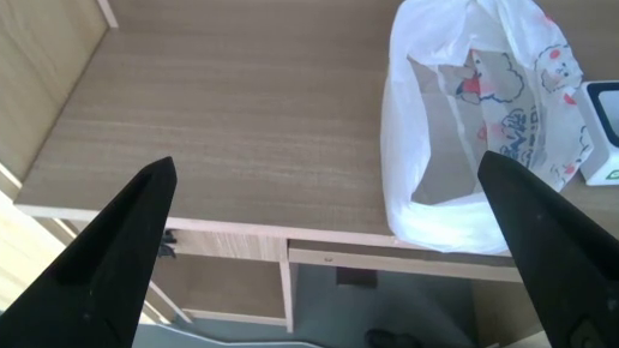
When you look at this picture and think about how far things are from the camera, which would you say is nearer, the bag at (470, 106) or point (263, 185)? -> point (263, 185)
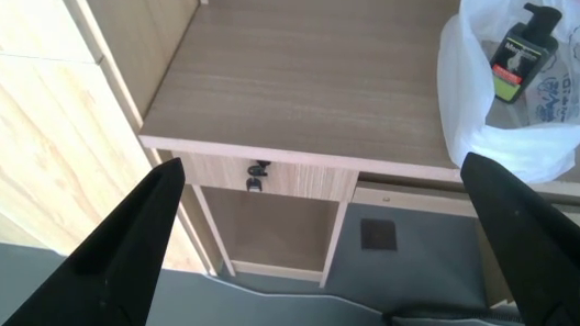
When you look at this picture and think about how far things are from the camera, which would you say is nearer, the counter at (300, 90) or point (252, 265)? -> counter at (300, 90)
